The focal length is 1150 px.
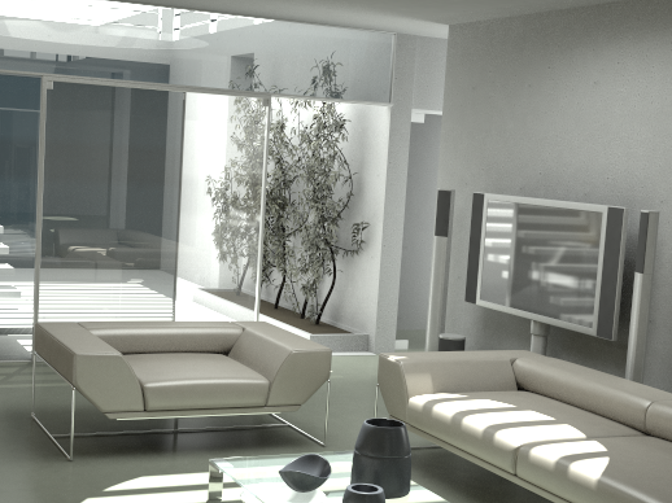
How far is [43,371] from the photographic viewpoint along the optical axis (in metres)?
8.16

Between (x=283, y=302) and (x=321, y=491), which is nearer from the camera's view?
(x=321, y=491)

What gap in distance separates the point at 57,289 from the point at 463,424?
3971 millimetres

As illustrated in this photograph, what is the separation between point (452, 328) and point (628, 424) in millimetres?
3051

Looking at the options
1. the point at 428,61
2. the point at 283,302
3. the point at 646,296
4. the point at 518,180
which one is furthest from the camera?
the point at 283,302

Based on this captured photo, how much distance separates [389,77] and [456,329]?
2.29 metres

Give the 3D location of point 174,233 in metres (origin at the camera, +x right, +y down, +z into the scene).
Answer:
(-1.25, -0.13, 8.86)

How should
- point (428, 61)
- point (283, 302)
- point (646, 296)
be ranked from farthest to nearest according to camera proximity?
point (283, 302), point (428, 61), point (646, 296)

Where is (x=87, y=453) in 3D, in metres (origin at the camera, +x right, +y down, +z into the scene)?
(-1.33, 1.08, 6.10)

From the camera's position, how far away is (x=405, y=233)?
1003cm

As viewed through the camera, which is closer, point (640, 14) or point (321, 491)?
point (321, 491)

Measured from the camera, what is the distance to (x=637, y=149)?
6.87 metres

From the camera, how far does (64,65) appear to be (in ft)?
27.6

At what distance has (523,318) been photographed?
310 inches

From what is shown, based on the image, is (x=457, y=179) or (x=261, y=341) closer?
(x=261, y=341)

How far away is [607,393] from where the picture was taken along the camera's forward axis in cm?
583

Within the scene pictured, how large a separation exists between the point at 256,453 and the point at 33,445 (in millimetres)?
1210

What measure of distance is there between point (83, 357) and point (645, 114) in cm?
352

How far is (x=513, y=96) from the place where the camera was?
26.4 feet

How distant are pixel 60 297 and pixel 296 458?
12.9ft

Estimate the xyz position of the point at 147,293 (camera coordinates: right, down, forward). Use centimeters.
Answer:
(-145, 32, 882)

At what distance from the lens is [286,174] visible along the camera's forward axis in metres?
11.2

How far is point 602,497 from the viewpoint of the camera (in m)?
4.69
